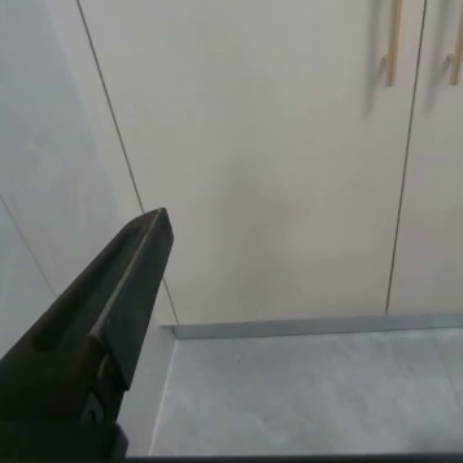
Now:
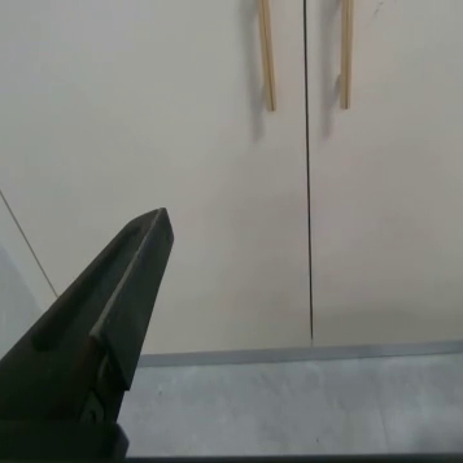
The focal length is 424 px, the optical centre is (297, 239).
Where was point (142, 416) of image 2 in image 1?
[222, 381]
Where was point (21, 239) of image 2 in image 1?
[137, 206]
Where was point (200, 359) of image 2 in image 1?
[274, 330]
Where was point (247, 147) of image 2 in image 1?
[358, 118]
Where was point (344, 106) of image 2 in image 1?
[453, 83]
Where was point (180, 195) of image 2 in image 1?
[291, 164]
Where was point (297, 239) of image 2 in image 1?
[389, 207]
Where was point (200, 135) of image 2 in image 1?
[318, 107]
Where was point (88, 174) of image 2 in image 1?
[211, 143]
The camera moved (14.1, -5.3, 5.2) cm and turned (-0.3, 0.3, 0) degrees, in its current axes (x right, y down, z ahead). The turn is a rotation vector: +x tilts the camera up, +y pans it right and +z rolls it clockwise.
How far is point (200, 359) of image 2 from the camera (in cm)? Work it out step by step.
In image 1: (274, 330)
Lens distortion: small
Corrected for the turn = (274, 330) rotated by (0.3, -0.3, 0) degrees = (272, 328)
Shift in x = 272 - 200 = 72 px
Pixels from centre = 272 - 297 = -25 px
Depth = (focal length * move right - pixels from centre * move ahead) / shift = (424 * 14.1 - (-25) * 5.2) / 72 = (5978.4 - (-130)) / 72 = 6108.4 / 72 = 84.8 cm
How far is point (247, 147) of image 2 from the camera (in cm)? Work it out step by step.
In image 1: (358, 118)
Lens distortion: small
Corrected for the turn = (358, 118) rotated by (0.3, -0.3, 0) degrees = (356, 116)
Shift in x = 356 - 247 = 109 px
Pixels from centre = 356 - 297 = 59 px
Depth = (focal length * move right - pixels from centre * move ahead) / shift = (424 * 14.1 - 59 * 5.2) / 109 = (5978.4 - 306.8) / 109 = 5671.6 / 109 = 52.0 cm
